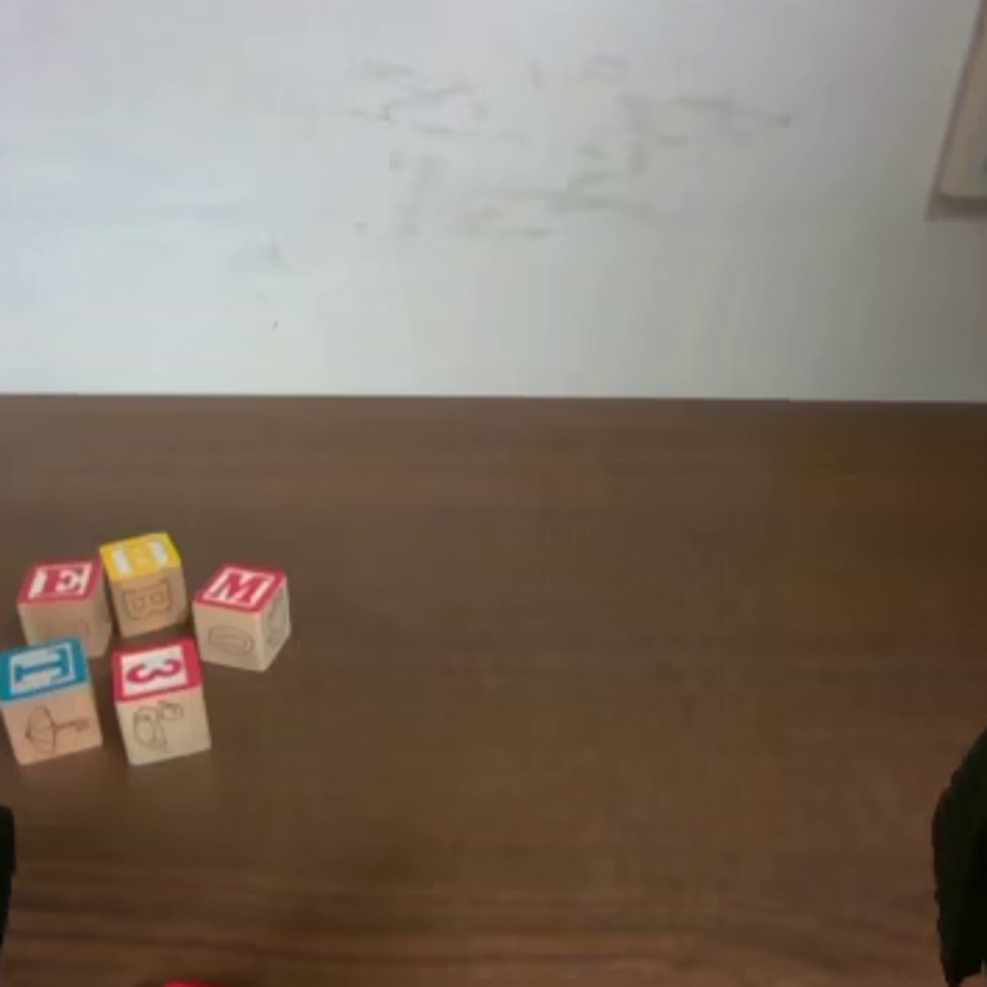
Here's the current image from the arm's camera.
How far is it from the wooden block seen at x=240, y=601 over to the wooden cube seen at x=48, y=707? In cm, please. No need to be exact.
approx 8 cm

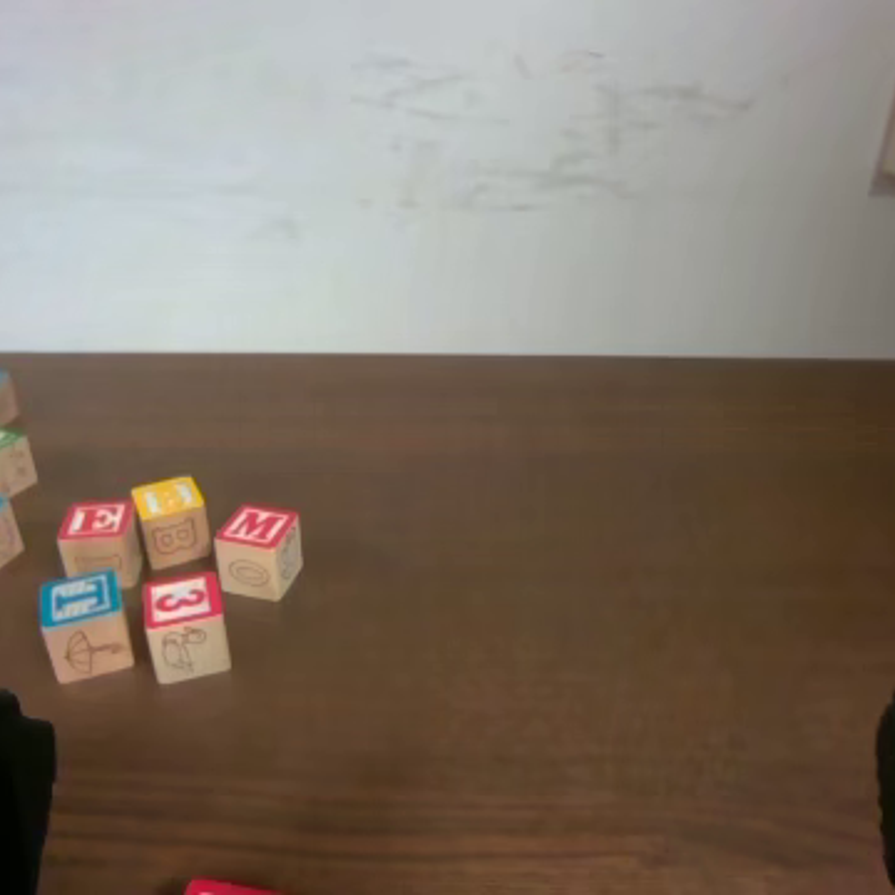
How far is it from the wooden block seen at x=262, y=538 over to the wooden cube seen at x=95, y=538? In cm, please. No need to be exact.
approx 8 cm

